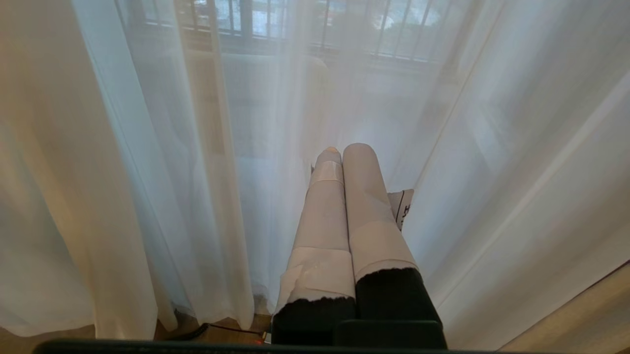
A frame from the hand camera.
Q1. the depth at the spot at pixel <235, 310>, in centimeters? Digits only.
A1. 101

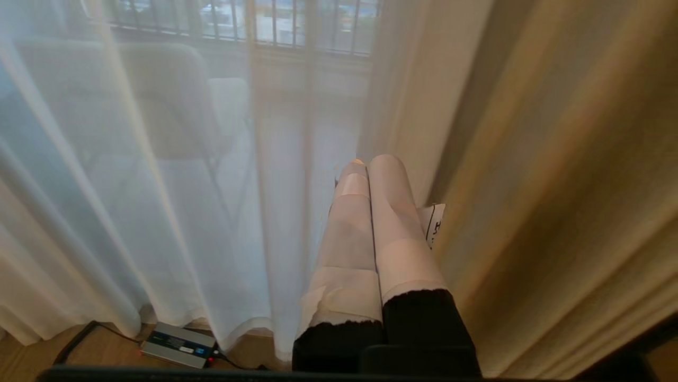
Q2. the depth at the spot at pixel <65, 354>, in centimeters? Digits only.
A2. 100

